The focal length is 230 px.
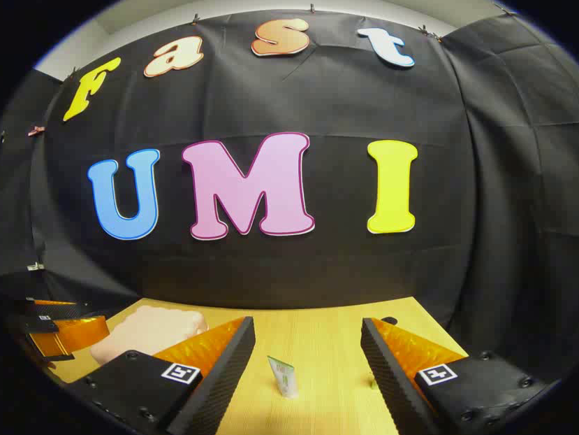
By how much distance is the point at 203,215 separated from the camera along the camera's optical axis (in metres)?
0.59

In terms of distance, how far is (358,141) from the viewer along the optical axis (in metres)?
0.56

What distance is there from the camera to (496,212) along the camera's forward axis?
514 mm

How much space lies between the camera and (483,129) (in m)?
0.52

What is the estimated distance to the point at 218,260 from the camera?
0.64 metres

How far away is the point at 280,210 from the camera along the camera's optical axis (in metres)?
0.59

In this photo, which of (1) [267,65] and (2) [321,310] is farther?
(2) [321,310]

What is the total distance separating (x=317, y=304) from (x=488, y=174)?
0.80 m

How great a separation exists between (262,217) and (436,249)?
57.8cm

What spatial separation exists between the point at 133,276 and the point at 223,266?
0.41 m

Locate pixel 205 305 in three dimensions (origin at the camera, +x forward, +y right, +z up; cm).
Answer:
(71.5, -31.0, -35.9)

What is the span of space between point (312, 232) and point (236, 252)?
228 mm

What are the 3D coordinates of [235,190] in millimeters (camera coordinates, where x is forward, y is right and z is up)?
(580, -145, 81)

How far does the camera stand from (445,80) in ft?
1.71

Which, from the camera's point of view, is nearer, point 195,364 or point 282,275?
point 195,364

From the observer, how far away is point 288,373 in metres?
0.28

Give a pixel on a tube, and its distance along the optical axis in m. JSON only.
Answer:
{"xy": [284, 377], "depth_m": 0.293}

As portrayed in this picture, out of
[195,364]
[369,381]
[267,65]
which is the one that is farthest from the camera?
[267,65]
